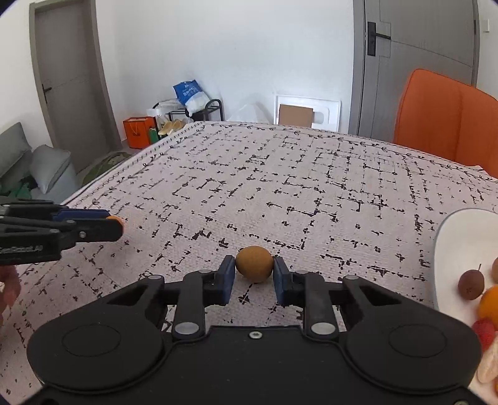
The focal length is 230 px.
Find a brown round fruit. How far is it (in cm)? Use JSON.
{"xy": [253, 260], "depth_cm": 13.4}
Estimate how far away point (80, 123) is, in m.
1.814
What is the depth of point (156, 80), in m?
1.831
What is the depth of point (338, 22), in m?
1.046
